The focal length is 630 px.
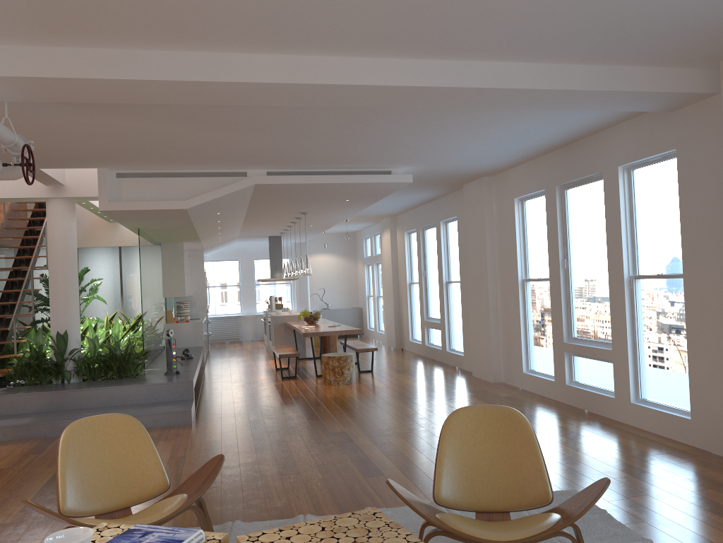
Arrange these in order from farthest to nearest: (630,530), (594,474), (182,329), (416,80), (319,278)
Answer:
(319,278) > (182,329) > (594,474) > (416,80) > (630,530)

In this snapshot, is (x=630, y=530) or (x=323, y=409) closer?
(x=630, y=530)

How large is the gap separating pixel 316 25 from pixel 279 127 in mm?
1850

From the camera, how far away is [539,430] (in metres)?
5.62

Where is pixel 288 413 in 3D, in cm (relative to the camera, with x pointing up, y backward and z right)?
(-156, -688, -80)

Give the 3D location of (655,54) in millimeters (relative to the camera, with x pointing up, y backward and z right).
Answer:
(1420, -4095, 1923)

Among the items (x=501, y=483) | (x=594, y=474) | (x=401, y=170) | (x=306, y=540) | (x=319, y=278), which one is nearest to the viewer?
(x=306, y=540)

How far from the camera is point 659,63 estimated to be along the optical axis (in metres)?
4.30

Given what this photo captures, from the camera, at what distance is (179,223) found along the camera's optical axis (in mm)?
8058

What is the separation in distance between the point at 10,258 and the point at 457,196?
6.72 metres

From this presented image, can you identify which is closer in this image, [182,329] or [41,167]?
[41,167]

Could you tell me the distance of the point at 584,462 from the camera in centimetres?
460

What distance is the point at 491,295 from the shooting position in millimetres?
8226

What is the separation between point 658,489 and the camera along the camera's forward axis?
3.97m

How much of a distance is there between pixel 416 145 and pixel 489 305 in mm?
2919

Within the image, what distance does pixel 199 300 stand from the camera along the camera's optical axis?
45.2 feet

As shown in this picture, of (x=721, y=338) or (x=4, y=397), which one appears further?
(x=4, y=397)

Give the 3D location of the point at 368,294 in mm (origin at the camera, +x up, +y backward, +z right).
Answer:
(-579, -15800, 187)

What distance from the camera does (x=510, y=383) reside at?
7973 millimetres

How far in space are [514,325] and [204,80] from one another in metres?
5.31

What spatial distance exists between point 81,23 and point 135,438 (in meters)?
2.21

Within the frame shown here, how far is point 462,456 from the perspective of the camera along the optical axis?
309 centimetres

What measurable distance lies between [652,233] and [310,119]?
3085 mm
